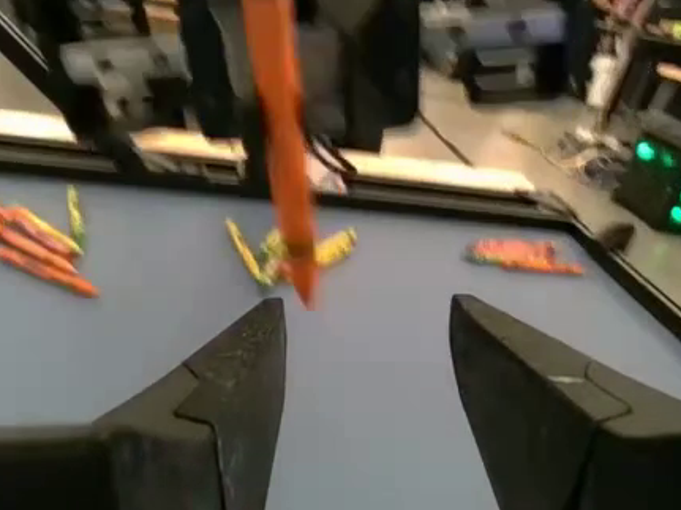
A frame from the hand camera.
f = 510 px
I need to move sideways to line up with the yellow crayon at 244,250, and the move is 3 inches to the left.
